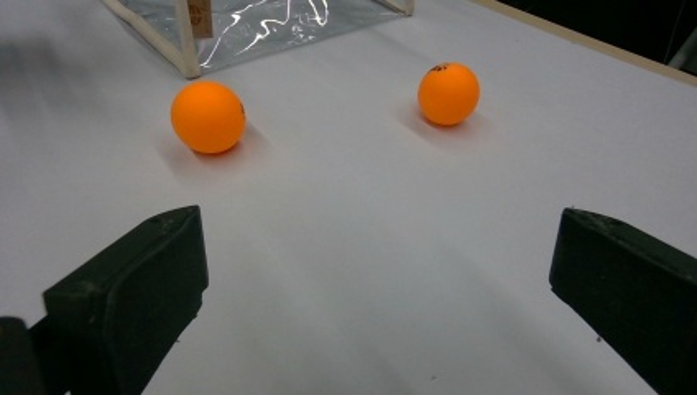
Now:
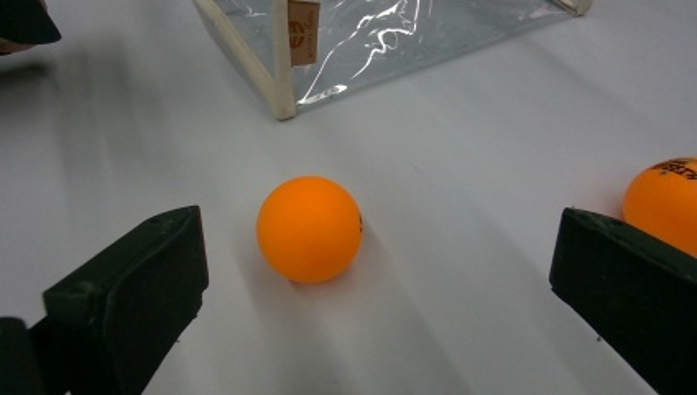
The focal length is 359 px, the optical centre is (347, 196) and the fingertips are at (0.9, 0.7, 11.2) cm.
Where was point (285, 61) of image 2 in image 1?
[188, 33]
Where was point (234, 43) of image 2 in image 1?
[148, 34]
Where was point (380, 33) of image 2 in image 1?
[261, 22]
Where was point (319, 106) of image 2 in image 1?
[218, 69]
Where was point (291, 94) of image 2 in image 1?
[195, 58]
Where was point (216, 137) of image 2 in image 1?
[137, 90]
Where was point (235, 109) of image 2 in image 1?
[151, 74]
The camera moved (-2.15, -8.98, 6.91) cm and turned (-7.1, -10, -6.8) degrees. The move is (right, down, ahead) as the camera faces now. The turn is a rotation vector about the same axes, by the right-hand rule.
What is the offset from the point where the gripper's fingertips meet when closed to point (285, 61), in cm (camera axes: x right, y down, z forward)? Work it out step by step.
Match in image 1: (188, 33)
Lens distortion: small
Corrected for the turn = (188, 33) rotated by (7.1, 10, 6.8) degrees = (273, -28)
Shift in y = -28 - 61 = -89 px
Pixels from centre = -28 - 196 = -224 px
Depth = (focal length × move down - pixels from centre × move ahead) / shift = (359 × (-8.98) - (-224) × 6.91) / (-89) = (-3223.82 - (-1547.84)) / (-89) = -1675.98 / (-89) = 18.8 cm
Right of the camera = (x - centre x) × depth / focal length = (285 - 347) × 18.8 / 359 = -3.2 cm
Down from the camera = (y - centre y) × depth / focal length = (61 - 196) × 18.8 / 359 = -7.1 cm
From the fingertips = (right, down, depth) - fingertips = (-3.2, -7.1, 18.8) - (0.9, 0.7, 11.2) = (-4.1, -7.8, 7.6) cm
Between the fingers? no
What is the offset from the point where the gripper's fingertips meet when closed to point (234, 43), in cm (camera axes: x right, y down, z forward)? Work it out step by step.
Match in image 1: (148, 34)
Lens distortion: small
Corrected for the turn = (148, 34) rotated by (7.1, 10, 6.8) degrees = (235, -28)
Shift in y = -28 - 43 = -71 px
Pixels from centre = -28 - 196 = -224 px
Depth = (focal length × move down - pixels from centre × move ahead) / shift = (359 × (-8.98) - (-224) × 6.91) / (-71) = (-3223.82 - (-1547.84)) / (-71) = -1675.98 / (-71) = 23.6 cm
Right of the camera = (x - centre x) × depth / focal length = (234 - 347) × 23.6 / 359 = -7.4 cm
Down from the camera = (y - centre y) × depth / focal length = (43 - 196) × 23.6 / 359 = -10.1 cm
From the fingertips = (right, down, depth) - fingertips = (-7.4, -10.1, 23.6) - (0.9, 0.7, 11.2) = (-8.3, -10.8, 12.4) cm
Between the fingers? no
